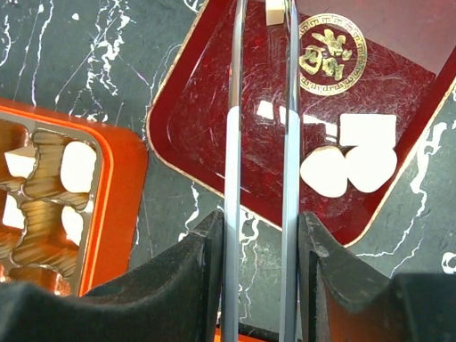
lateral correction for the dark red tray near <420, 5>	right
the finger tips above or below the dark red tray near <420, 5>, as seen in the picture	below
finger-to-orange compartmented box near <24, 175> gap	8 inches
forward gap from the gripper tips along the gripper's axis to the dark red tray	7 inches
